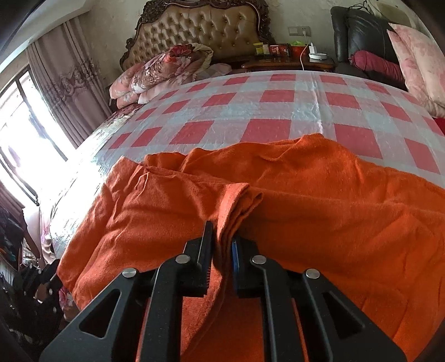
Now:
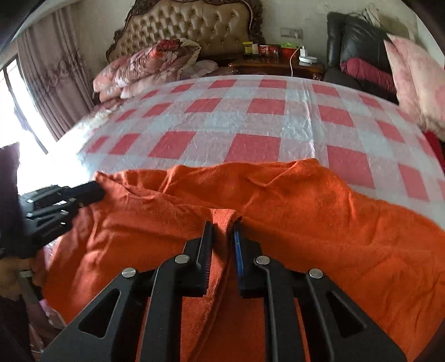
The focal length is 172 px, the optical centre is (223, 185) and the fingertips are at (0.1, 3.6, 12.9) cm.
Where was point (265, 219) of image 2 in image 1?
[277, 188]
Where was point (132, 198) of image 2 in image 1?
[153, 178]
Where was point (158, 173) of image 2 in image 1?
[178, 155]
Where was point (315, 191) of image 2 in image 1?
[323, 160]
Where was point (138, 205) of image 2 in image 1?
[158, 184]
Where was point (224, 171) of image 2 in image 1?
[237, 151]
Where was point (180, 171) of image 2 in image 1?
[197, 153]
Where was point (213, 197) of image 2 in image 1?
[227, 174]
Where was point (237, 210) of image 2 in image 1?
[250, 183]
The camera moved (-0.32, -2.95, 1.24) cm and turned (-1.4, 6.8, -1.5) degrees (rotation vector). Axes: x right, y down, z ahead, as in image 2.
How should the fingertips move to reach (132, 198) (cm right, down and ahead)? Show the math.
Match in image 1: (153, 178)
Lens distortion: too large to triangulate
Depth: about 14.9 cm
Right of the camera: about -8.7 cm
Down from the camera: about 1.3 cm
From the fingertips = (right, down, depth) - fingertips = (-8.7, 1.3, 14.9) - (0.1, 3.6, 12.9) = (-8.8, -2.3, 2.0) cm
Between the fingers? no
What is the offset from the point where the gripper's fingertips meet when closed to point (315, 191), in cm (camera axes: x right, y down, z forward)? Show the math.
Match in image 1: (323, 160)
Lens distortion: too large to triangulate
Depth: about 12.4 cm
Right of the camera: about 7.4 cm
Down from the camera: about 0.5 cm
From the fingertips = (right, down, depth) - fingertips = (7.4, 0.5, 12.4) - (0.1, 3.6, 12.9) = (7.3, -3.1, -0.5) cm
Between the fingers? no
